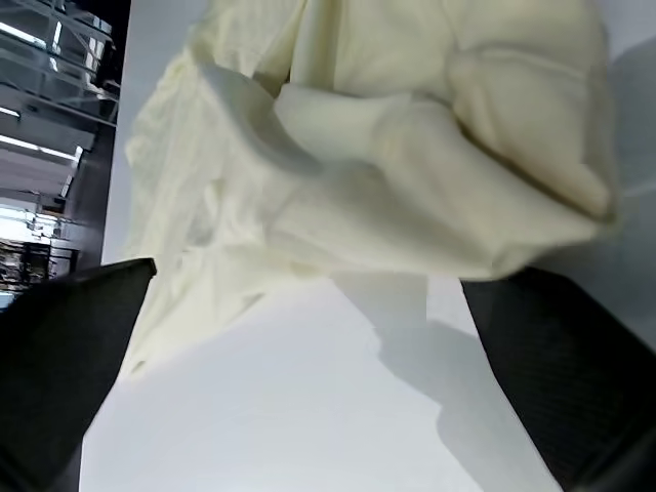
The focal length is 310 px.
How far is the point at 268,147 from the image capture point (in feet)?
0.377

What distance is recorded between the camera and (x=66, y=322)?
0.200 feet

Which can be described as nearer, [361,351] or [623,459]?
[623,459]

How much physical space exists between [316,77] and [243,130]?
0.132 ft

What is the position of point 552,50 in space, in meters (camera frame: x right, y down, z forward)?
(0.054, -0.050, 0.073)

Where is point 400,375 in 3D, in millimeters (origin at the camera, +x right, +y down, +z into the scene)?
(25, 40, 108)

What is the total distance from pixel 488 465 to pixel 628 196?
0.250 ft

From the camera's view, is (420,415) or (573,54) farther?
(420,415)

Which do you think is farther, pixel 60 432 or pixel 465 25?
pixel 465 25

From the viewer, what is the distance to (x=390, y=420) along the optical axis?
10.9cm

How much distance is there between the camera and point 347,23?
12.8 cm

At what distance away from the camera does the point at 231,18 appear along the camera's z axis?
0.795ft

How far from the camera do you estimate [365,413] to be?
0.381 feet

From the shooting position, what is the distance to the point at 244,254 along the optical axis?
155mm

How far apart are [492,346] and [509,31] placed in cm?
7.8

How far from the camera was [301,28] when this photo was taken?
0.134 m

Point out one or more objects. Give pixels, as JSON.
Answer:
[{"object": "pale yellow T-shirt", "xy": [390, 153]}]

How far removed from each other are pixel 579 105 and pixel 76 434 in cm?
12.9
